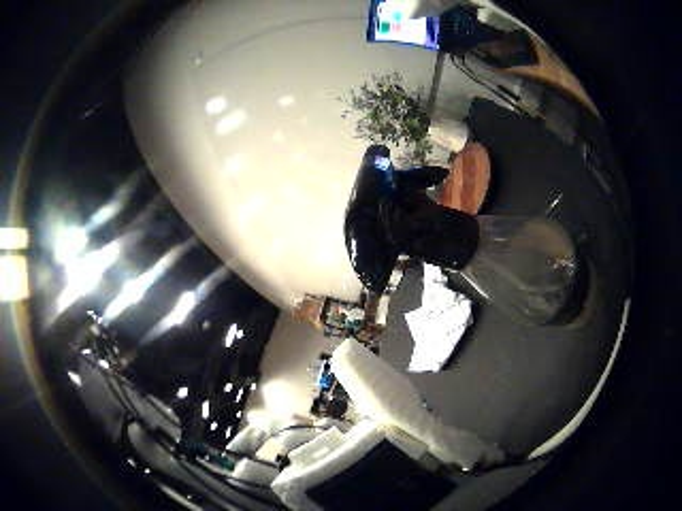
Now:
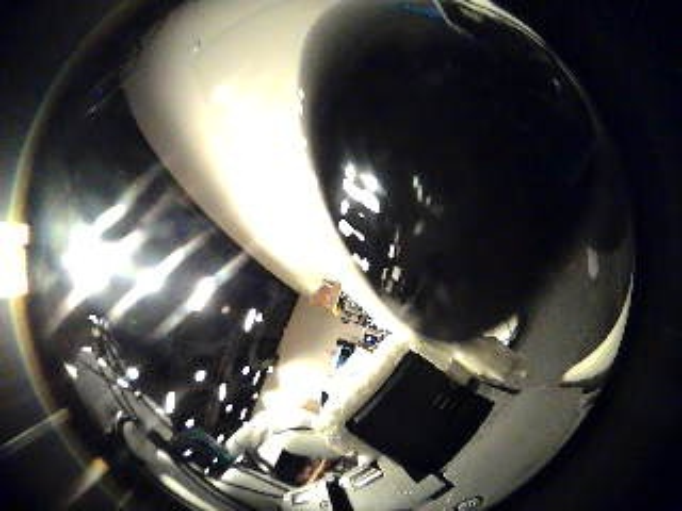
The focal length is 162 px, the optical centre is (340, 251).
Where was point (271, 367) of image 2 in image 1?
[254, 384]
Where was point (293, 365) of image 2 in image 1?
[276, 382]
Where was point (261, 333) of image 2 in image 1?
[242, 349]
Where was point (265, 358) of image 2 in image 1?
[247, 375]
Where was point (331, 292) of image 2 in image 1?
[313, 305]
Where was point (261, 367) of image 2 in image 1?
[243, 384]
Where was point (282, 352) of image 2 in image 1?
[264, 369]
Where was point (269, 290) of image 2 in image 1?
[249, 305]
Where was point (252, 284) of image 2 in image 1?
[232, 300]
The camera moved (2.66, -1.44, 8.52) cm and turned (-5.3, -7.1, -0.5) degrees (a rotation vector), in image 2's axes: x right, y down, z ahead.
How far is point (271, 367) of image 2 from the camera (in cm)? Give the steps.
In image 1: (254, 384)
Lens distortion: too large to triangulate
Depth ≈ 473.1 cm
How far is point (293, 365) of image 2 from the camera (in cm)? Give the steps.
In image 1: (276, 382)
Lens distortion: too large to triangulate
Depth ≈ 471.0 cm
